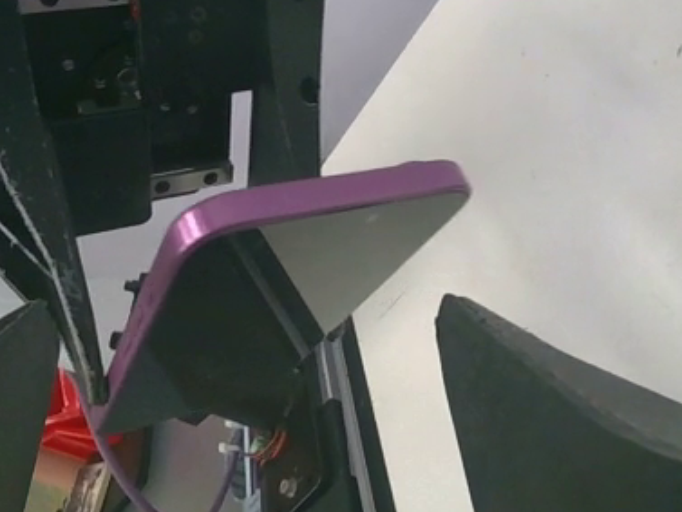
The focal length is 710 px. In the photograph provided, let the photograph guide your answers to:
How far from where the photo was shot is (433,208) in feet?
0.488

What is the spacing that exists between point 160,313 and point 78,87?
0.117 meters

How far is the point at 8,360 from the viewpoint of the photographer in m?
0.113

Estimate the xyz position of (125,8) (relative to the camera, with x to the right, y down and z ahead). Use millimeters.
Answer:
(-70, -81, 220)

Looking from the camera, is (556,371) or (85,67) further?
(85,67)

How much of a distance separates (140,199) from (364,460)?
0.266 metres

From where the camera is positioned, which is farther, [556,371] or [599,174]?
[599,174]

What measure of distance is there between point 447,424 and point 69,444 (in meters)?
0.639

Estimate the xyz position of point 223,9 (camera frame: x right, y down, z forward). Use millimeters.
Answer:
(-39, -81, 226)

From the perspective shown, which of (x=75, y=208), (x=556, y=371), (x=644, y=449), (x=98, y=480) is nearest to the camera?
(x=644, y=449)

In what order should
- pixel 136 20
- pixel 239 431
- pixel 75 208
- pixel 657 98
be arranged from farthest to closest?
pixel 239 431
pixel 657 98
pixel 75 208
pixel 136 20

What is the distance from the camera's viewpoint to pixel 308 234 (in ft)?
0.446

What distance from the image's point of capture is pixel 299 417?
530mm

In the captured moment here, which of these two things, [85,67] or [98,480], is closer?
[85,67]

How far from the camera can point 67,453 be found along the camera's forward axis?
2.989ft

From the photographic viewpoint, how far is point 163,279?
133 mm

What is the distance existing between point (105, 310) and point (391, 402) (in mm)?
195

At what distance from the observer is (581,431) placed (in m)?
0.090

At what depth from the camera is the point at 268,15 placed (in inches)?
8.71

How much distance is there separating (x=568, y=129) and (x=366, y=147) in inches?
9.86

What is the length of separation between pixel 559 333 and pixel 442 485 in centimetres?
10.3

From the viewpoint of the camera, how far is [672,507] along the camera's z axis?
7.2 centimetres

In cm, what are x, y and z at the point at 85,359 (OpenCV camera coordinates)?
(-7.1, 2.9, 19.1)
